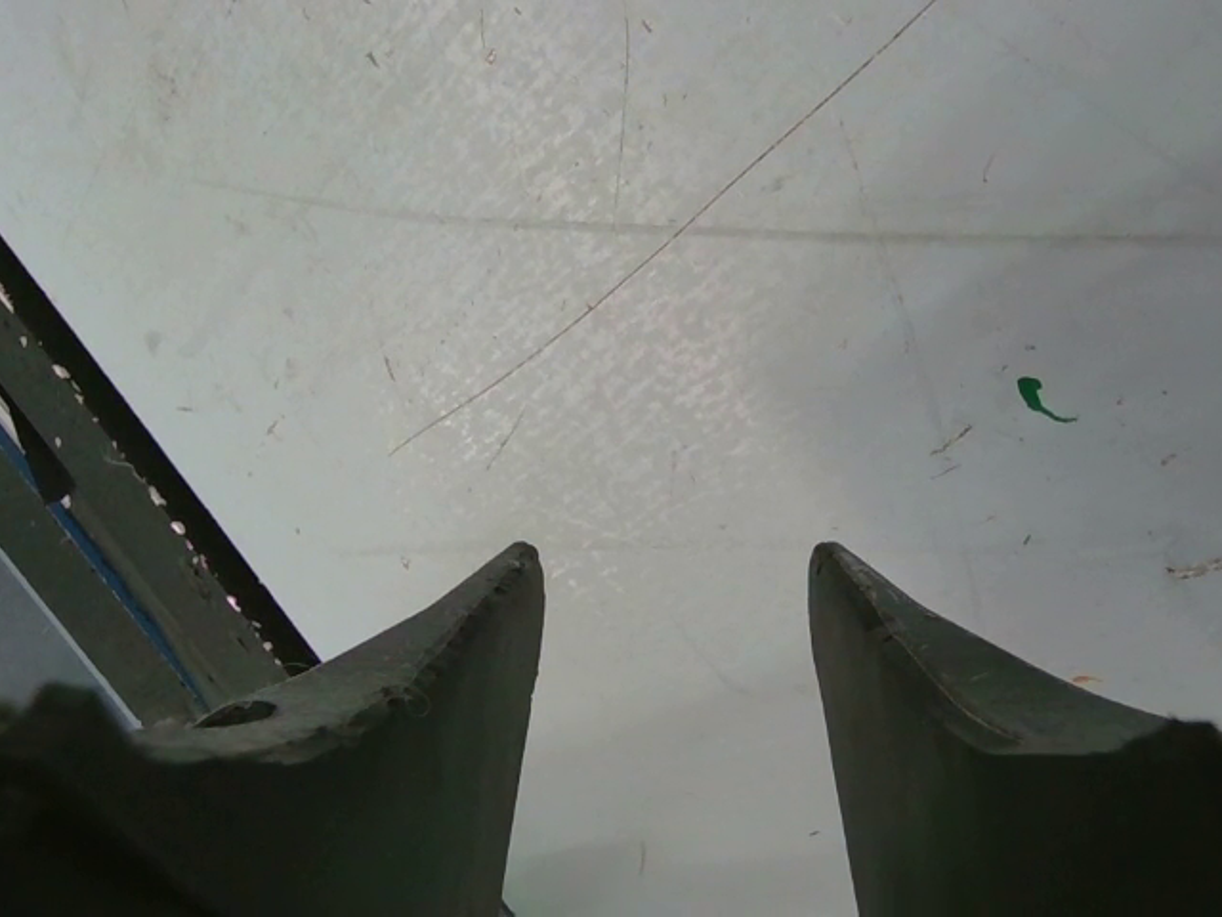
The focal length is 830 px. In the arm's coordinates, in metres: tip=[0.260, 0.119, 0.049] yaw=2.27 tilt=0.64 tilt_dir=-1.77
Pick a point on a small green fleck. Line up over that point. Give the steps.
Small green fleck: at (1030, 383)
Where the gripper would land: (756, 467)
Offset right in the image ~ 0.054 m
Offset up in the image ~ 0.027 m
Image right, in the arm's axes = (cos(yaw), sin(yaw)) = (cos(2.27), sin(2.27)) = (-0.644, 0.765)
Image up, in the arm's axes = (-sin(yaw), cos(yaw)) = (-0.765, -0.644)
Move = offset right * image right + offset up * image up = 0.054 * (-0.644, 0.765) + 0.027 * (-0.765, -0.644) = (-0.055, 0.024) m
Target = tip + move = (0.260, 0.119) + (-0.055, 0.024) = (0.205, 0.143) m
Length of the move = sqrt((-0.055)**2 + 0.024**2) = 0.060 m
Lined up already (within 0.02 m)? 0.060 >= 0.02, so no
